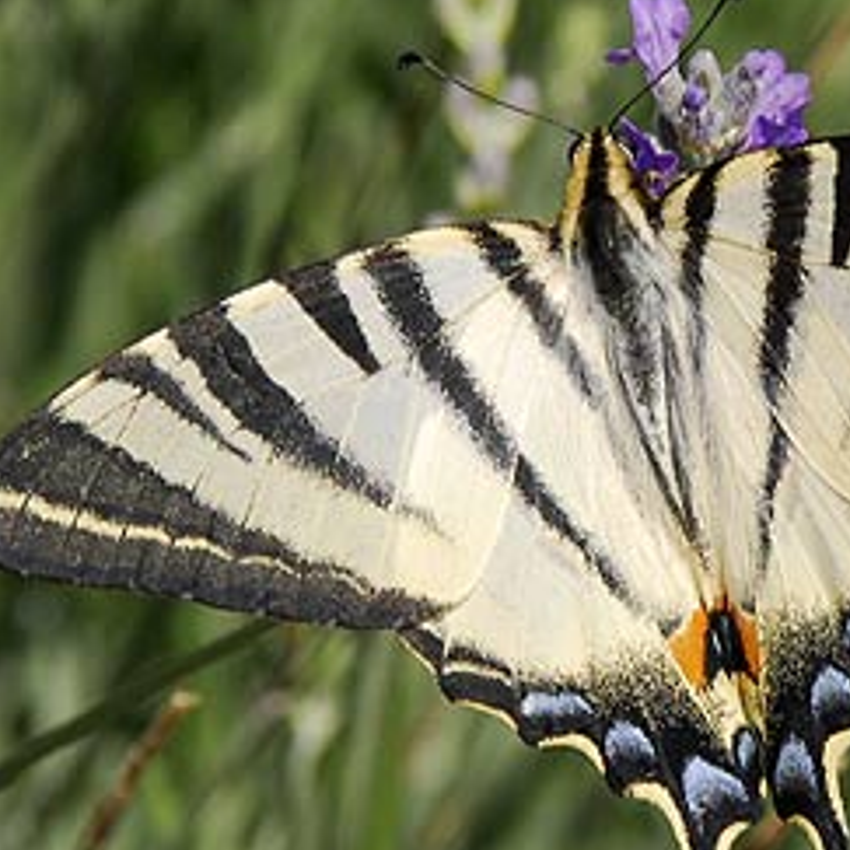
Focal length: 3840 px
Does the swallowtail butterfly at (x=627, y=445) sit beyond the 10 cm mark from the camera? Yes or no?
Yes
Along the viewing direction, how far away is the spot at pixel (x=323, y=435)? No need to be exact.
Roughly 21 cm
Need depth of the lavender flower at (x=704, y=96) from the camera. No need to be exact.
Roughly 21 cm
What's the range from the camera to the spot at pixel (x=788, y=627)? No need to be exact.
Roughly 22 cm
The spot at pixel (x=729, y=522) — depth? No need to be exact.
Roughly 22 cm
How far is the spot at pixel (x=285, y=365) from where the picture was taken? No need to be exact.
Roughly 21 cm
